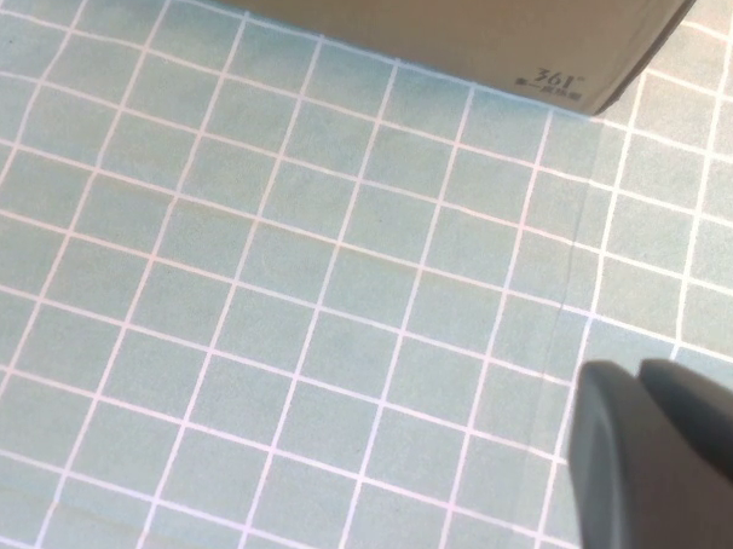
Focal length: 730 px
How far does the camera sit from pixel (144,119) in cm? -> 43.3 centimetres
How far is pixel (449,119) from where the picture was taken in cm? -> 44.4 centimetres
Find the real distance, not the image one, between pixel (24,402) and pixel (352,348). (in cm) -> 17.4 centimetres
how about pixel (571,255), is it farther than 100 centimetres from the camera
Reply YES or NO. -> NO
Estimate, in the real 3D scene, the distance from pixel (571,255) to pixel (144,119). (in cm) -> 26.1 centimetres
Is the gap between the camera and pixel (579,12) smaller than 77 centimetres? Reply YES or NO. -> YES
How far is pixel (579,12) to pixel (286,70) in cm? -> 17.5 centimetres
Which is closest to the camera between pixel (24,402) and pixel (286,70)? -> pixel (24,402)
